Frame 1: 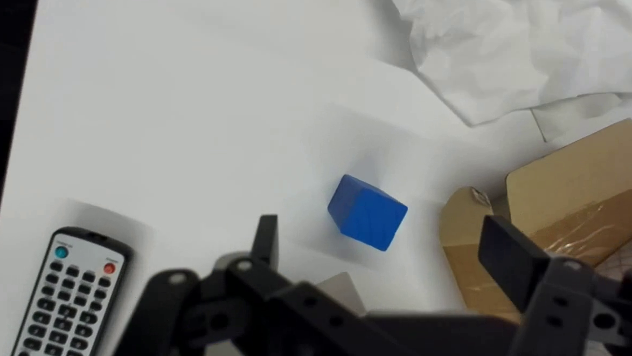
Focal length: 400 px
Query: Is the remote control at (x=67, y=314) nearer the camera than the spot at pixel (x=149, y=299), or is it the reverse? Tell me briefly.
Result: I'd say the spot at pixel (x=149, y=299).
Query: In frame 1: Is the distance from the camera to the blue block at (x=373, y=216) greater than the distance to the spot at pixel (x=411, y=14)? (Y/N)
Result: N
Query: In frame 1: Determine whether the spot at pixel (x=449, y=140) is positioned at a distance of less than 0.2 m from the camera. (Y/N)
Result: N
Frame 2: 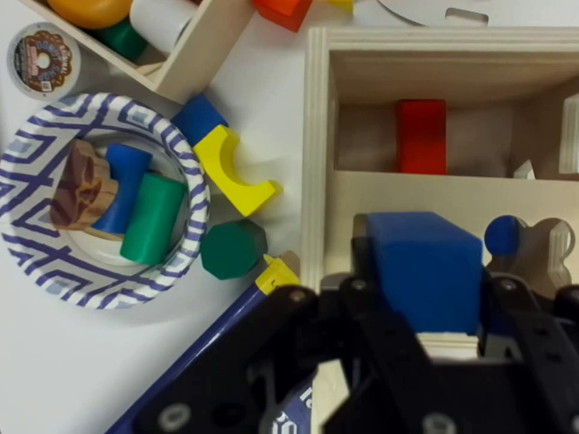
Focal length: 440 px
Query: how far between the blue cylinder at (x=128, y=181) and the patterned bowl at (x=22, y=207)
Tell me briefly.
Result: Straight line: 0.085 m.
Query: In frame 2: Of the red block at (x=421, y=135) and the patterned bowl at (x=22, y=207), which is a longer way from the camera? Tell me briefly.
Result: The farther one is the patterned bowl.
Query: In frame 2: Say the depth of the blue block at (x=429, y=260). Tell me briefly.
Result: Roughly 0.130 m from the viewpoint.
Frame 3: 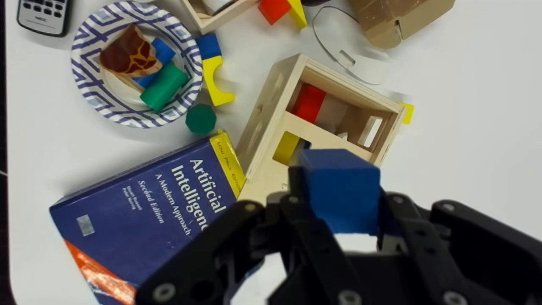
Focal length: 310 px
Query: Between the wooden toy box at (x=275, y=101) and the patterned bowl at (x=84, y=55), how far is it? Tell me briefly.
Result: They're about 0.235 m apart.
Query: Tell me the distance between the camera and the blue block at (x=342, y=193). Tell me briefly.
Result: Roughly 0.135 m from the viewpoint.
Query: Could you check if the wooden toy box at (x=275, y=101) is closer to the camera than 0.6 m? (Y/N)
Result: Y
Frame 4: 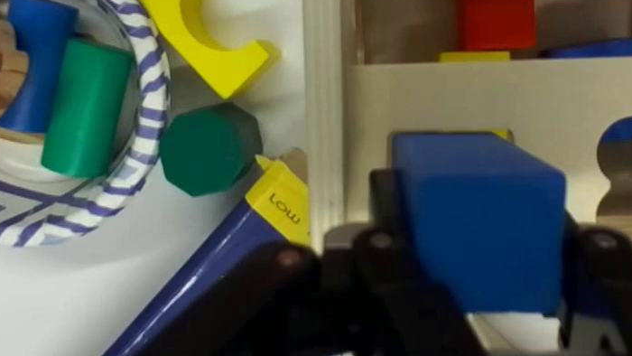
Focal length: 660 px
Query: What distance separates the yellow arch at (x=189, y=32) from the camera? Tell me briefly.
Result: I'd say 0.283 m.
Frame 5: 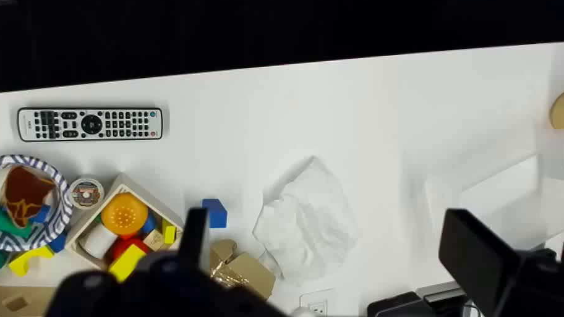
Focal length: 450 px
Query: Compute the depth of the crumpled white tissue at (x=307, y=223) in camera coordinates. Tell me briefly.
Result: The crumpled white tissue at (x=307, y=223) sits about 0.834 m away.
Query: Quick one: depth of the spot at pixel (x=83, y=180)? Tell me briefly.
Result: Roughly 0.636 m.
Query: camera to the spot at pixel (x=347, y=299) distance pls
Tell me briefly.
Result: 0.917 m, roughly.
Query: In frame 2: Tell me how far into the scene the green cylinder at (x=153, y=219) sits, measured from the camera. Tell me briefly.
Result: Roughly 0.309 m from the viewpoint.
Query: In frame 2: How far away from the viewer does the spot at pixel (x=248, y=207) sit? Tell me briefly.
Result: The camera is 0.299 m from the spot at pixel (x=248, y=207).
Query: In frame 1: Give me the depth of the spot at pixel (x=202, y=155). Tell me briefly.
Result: Approximately 0.261 m.
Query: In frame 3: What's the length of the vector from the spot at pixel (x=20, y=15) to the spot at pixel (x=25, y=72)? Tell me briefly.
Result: My estimate is 0.065 m.
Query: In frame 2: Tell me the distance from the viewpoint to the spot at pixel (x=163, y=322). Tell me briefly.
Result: It's about 0.351 m away.
